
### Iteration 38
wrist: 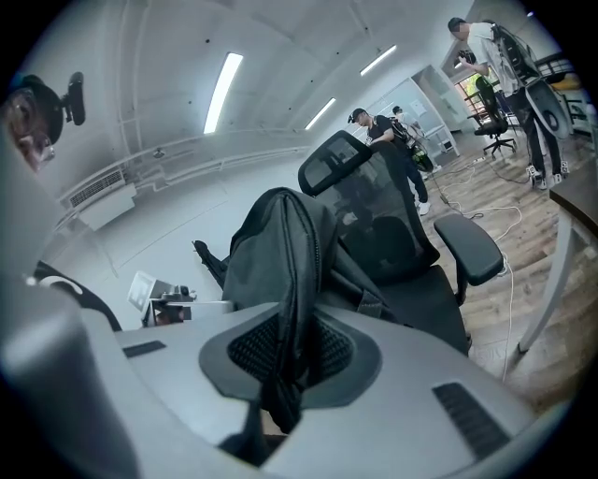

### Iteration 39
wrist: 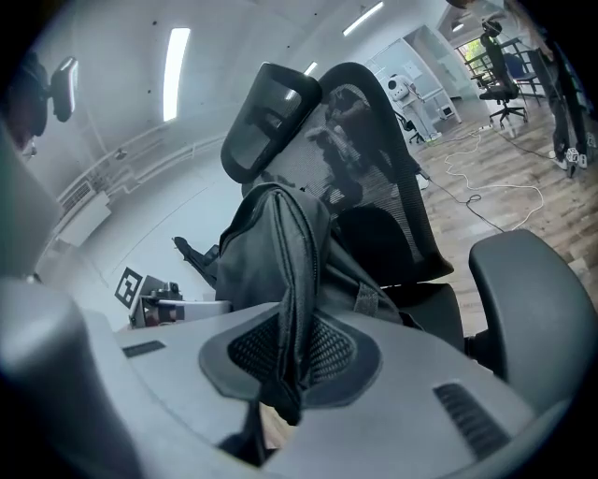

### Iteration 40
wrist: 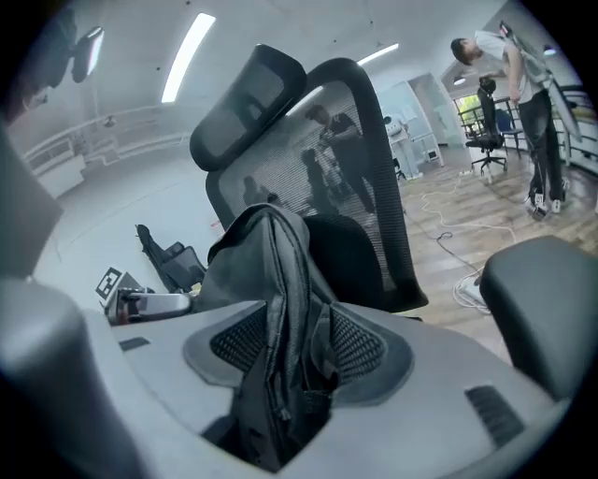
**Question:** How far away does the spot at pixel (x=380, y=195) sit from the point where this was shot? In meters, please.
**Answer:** Approx. 0.21 metres.

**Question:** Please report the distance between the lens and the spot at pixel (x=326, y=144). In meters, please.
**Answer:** Approx. 0.23 metres.

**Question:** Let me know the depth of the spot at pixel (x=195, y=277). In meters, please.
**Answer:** Approx. 1.77 metres.

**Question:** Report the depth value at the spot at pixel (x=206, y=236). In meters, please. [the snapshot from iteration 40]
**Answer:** Approx. 2.35 metres.

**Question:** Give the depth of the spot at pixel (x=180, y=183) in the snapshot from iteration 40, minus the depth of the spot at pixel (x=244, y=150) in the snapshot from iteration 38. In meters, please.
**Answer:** -0.93 metres.

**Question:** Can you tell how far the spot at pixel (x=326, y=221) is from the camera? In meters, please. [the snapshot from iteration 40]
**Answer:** Approx. 0.27 metres.

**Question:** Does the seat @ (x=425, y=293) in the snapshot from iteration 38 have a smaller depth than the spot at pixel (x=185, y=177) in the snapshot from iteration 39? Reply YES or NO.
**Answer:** YES.

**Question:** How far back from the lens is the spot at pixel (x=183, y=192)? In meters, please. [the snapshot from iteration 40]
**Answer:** Approx. 2.14 metres.

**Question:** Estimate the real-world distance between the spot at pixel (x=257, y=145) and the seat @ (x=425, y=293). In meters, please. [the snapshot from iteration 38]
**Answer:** Approx. 4.24 metres.

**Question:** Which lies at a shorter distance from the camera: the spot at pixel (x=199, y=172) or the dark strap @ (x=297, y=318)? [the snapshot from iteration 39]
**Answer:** The dark strap @ (x=297, y=318).

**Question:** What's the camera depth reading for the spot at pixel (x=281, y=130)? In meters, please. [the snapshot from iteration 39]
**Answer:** Approx. 0.31 metres.

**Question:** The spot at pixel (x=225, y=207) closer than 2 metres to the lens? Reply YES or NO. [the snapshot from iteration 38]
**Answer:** NO.

